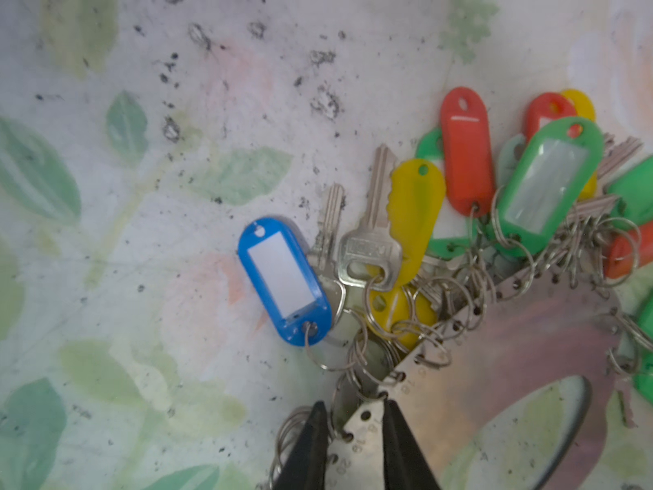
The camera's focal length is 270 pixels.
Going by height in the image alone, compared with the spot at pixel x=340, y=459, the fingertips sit higher.
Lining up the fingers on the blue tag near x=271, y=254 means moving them 1.2 inches to the left and 1.7 inches up.
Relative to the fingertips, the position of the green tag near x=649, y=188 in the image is higher.
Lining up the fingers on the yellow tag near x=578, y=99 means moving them 3.9 inches to the right and 3.6 inches up.
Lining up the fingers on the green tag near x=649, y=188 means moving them 5.5 inches to the right and 2.3 inches up.
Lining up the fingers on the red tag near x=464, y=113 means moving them 1.8 inches to the right and 3.4 inches up.
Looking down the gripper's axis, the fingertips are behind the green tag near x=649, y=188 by 2.6 inches.
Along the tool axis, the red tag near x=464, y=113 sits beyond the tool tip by 2.4 inches.
